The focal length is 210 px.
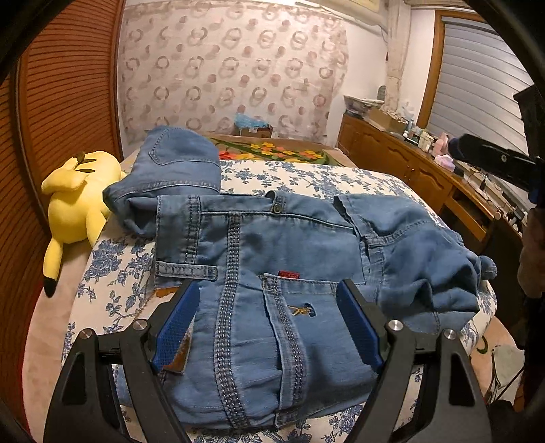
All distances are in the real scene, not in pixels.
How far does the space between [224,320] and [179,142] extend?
0.35m

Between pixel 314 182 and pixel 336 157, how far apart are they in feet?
3.82

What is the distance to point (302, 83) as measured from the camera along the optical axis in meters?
1.75

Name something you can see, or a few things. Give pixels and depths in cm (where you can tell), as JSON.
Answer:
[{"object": "cluttered wooden dresser", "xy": [408, 170], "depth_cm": 133.7}, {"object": "yellow plush toy", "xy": [75, 201]}]

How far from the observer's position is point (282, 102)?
6.101ft

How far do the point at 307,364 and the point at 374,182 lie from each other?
46.0cm

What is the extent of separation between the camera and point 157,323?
7.1 centimetres

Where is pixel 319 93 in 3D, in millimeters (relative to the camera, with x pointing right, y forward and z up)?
(550, 1831, 1446)

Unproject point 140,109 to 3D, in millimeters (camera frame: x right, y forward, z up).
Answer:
(-1232, 1534, 1176)

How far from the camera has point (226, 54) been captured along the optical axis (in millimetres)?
1415

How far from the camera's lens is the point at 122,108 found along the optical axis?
144.9 centimetres

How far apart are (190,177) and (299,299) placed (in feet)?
0.69

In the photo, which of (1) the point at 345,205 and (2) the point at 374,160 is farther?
(2) the point at 374,160

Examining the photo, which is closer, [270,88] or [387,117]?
[387,117]

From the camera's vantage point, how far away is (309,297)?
17.7 cm

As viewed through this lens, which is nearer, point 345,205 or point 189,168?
point 345,205

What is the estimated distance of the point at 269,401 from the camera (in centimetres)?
9.7

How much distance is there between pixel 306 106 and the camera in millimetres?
1915
